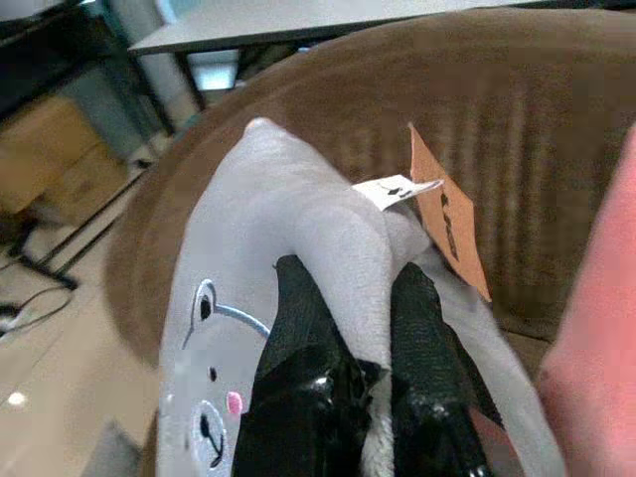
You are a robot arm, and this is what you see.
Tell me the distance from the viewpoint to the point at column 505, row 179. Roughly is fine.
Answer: 46 cm from the camera.
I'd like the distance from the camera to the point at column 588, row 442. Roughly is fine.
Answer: Somewhere near 31 cm.
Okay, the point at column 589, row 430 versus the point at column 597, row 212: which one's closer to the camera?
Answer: The nearer one is the point at column 589, row 430.
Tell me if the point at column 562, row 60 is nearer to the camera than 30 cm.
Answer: nope
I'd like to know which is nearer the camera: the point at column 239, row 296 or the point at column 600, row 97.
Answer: It looks like the point at column 239, row 296 is nearer.
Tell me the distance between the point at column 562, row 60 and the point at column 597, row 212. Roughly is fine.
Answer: Best guess: 16 cm.
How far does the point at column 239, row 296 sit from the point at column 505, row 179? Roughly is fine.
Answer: roughly 41 cm
